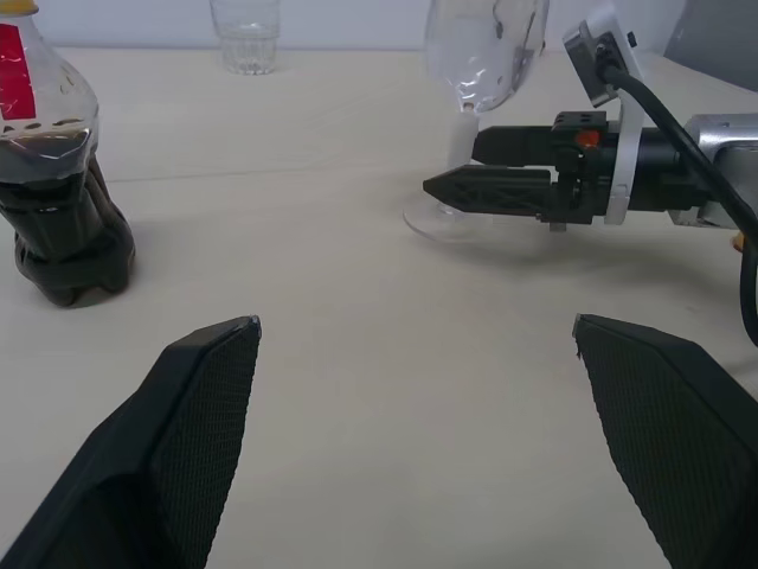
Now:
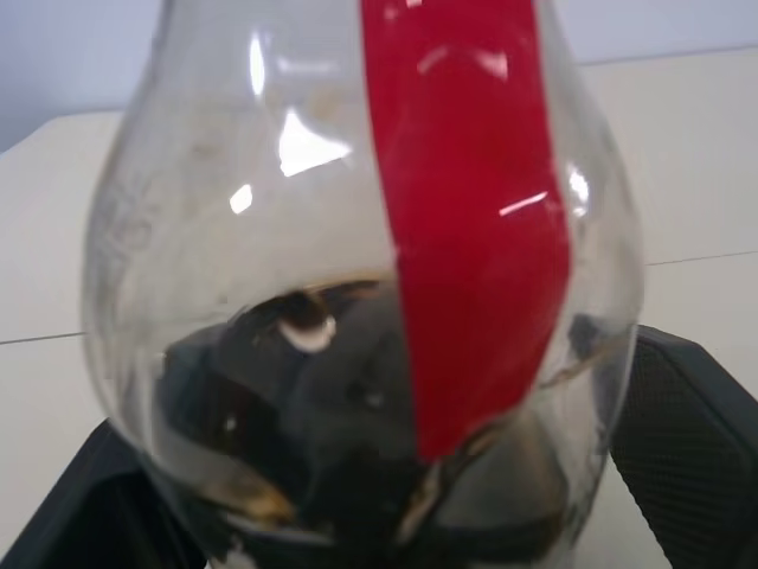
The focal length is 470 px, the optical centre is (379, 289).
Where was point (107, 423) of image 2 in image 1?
out of view
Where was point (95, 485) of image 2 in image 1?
on the gripper
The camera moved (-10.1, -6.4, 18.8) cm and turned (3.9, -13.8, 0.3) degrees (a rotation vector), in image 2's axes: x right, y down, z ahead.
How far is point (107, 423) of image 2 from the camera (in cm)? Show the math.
Match in image 1: out of view, so can't triangulate
Estimated depth ≈ 7.5 cm
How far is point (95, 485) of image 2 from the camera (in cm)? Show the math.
Match in image 1: it moves with the camera, so can't triangulate
Estimated depth ≈ 6.1 cm
